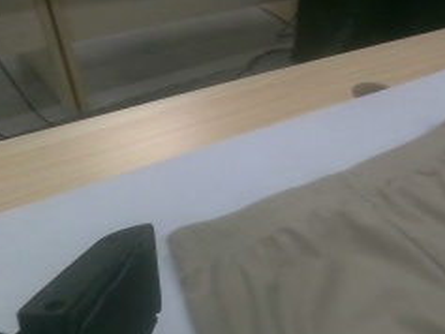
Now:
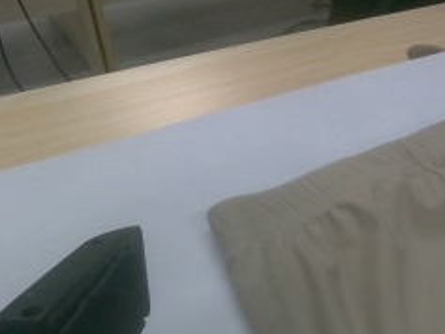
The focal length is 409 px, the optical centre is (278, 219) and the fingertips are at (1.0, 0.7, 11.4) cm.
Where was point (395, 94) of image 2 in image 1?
[338, 131]
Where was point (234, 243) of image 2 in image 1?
[188, 264]
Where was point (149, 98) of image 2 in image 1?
[119, 142]
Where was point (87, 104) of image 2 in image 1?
[62, 149]
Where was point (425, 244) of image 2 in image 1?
[357, 263]
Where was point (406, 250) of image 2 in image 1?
[340, 269]
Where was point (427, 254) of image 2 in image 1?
[359, 271]
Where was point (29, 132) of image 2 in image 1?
[6, 179]
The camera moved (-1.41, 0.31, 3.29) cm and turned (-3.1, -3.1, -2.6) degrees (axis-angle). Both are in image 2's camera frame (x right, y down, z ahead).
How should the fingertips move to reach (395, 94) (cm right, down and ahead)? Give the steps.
Same point in image 1: (338, 131)
Lens distortion: small
Without the rotation = (338, 131) rotated by (3.1, 3.1, 2.6) degrees = (366, 110)
Parallax in x = 366 − 395 = -29 px
Pixels from centre = 366 − 278 = 88 px
Depth = (focal length × move right − pixels from centre × move ahead) / parallax = (409 × (-1.41) − 88 × 3.29) / (-29) = (-576.69 − 289.52) / (-29) = -866.21 / (-29) = 29.9 cm
Right of the camera = (x − centre x) × depth / focal length = (395 − 278) × 29.9 / 409 = 8.6 cm
Down from the camera = (y − centre y) × depth / focal length = (94 − 219) × 29.9 / 409 = -9.1 cm
From the fingertips = (right, down, depth) − fingertips = (8.6, -9.1, 29.9) − (1.0, 0.7, 11.4) = (7.6, -9.8, 18.5) cm
If I closed now, would that point be between the fingertips? no
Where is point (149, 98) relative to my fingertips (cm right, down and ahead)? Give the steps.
Same point in image 1: (119, 142)
Lens distortion: small
Without the rotation = (119, 142) rotated by (3.1, 3.1, 2.6) degrees = (146, 114)
Parallax in y = 114 − 98 = 16 px
Pixels from centre = 114 − 219 = -105 px
Depth = (focal length × move down − pixels from centre × move ahead) / parallax = (409 × 0.31 − (-105) × 3.29) / 16 = (126.79 − (-345.45)) / 16 = 472.24 / 16 = 29.5 cm
Right of the camera = (x − centre x) × depth / focal length = (149 − 278) × 29.5 / 409 = -9.3 cm
Down from the camera = (y − centre y) × depth / focal length = (98 − 219) × 29.5 / 409 = -8.7 cm
From the fingertips = (right, down, depth) − fingertips = (-9.3, -8.7, 29.5) − (1.0, 0.7, 11.4) = (-10.3, -9.4, 18.1) cm
If I closed now, would that point be between the fingertips? no
